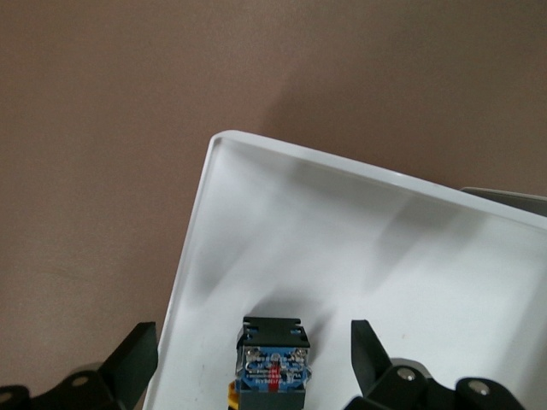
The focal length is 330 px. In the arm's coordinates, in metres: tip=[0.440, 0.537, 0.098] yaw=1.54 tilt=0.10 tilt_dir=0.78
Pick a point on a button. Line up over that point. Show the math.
Button: pixel (272, 366)
Where the gripper would land: (253, 307)
Offset right in the image ~ 0.009 m
Offset up in the image ~ -0.017 m
Image right, in the arm's axes = (cos(yaw), sin(yaw)) = (cos(1.54), sin(1.54)) = (0.031, 1.000)
Image up, in the arm's axes = (-sin(yaw), cos(yaw)) = (-1.000, 0.031)
Move = offset right * image right + offset up * image up = 0.009 * (0.031, 1.000) + (-0.017) * (-1.000, 0.031) = (0.017, 0.008) m
New position = tip + move = (0.440, 0.537) + (0.017, 0.008) = (0.457, 0.545) m
Length of the move = sqrt(0.017**2 + 0.008**2) = 0.019 m
Lined up to begin with (within 0.02 m)? 0.019 < 0.02, so yes
